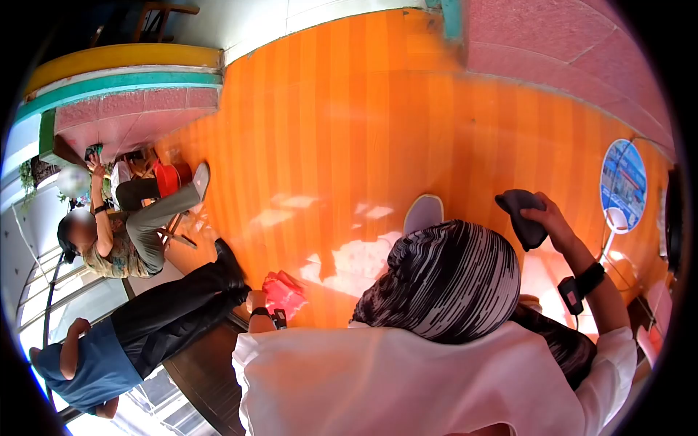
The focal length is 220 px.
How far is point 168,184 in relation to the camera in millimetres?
896

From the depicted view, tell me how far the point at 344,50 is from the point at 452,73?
29.8 centimetres

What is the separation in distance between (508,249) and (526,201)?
228 millimetres

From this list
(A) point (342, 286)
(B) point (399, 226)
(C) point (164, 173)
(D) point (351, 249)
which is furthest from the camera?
(C) point (164, 173)

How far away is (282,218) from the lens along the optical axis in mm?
792

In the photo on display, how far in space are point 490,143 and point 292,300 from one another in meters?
0.723

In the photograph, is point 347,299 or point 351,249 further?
point 347,299

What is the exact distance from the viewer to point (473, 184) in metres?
0.462

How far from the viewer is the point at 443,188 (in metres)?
0.502

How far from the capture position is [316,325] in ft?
2.891

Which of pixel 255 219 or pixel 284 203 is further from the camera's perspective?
pixel 255 219

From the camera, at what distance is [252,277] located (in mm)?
1039

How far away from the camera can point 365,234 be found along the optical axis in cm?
64.4

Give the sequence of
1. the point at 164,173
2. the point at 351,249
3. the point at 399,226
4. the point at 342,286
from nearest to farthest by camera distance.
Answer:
the point at 399,226, the point at 351,249, the point at 342,286, the point at 164,173

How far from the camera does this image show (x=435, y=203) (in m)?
0.493

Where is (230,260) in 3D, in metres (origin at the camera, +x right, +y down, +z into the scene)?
(-0.566, 0.203, 1.025)

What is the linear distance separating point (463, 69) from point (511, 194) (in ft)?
1.010

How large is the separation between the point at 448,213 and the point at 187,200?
3.626 ft

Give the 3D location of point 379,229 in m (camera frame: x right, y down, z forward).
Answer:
(0.103, 0.026, 0.620)

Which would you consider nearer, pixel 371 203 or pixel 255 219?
pixel 371 203

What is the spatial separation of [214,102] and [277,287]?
819mm

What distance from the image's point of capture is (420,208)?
0.507 metres

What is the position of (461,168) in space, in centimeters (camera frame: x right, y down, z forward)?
(28.0, -12.2, 46.5)
